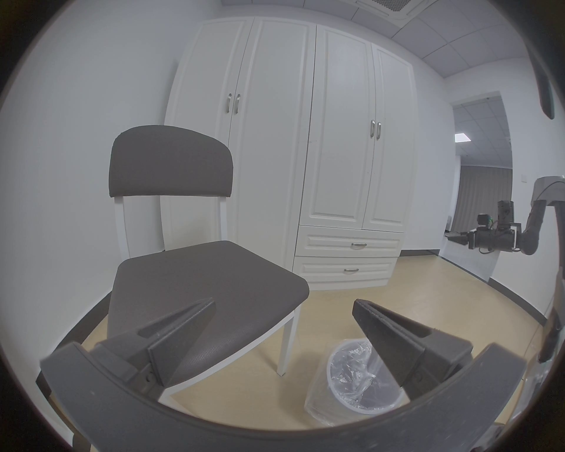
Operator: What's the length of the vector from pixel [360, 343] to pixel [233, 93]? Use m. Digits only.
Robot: 1.16
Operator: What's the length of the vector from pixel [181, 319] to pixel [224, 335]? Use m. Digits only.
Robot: 0.16
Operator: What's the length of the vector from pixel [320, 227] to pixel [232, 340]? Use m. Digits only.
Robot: 0.73
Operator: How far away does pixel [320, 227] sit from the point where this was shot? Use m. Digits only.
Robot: 0.84
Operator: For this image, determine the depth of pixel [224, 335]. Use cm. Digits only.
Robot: 18
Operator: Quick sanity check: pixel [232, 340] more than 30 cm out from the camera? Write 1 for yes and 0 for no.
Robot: 0
